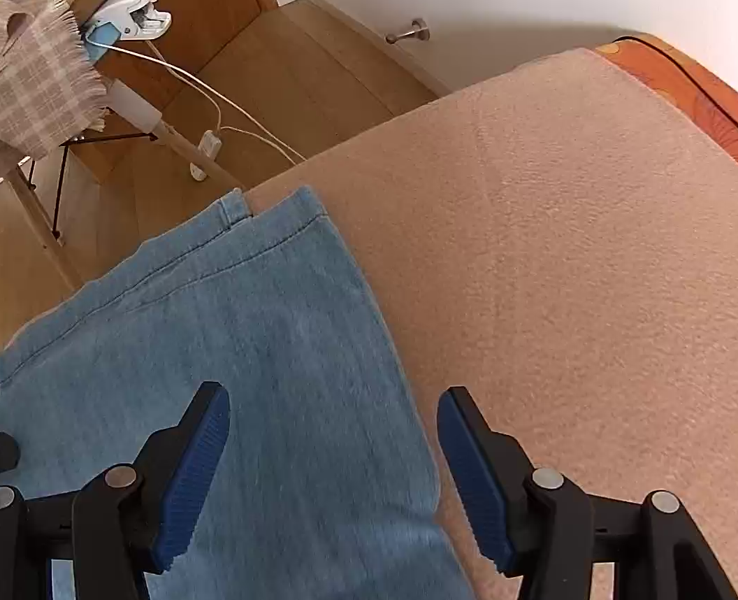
camera depth of the surface at [294, 402]: 19 cm.
direct distance the surface at [671, 270]–the surface at [49, 459]: 37 cm.
distance from camera to the surface at [541, 387]: 18 cm.
distance from camera to the surface at [63, 226]: 84 cm.
front-most of the surface at [671, 270], the surface at [61, 40]: The surface at [671, 270].
the surface at [337, 353] z-depth: 20 cm.
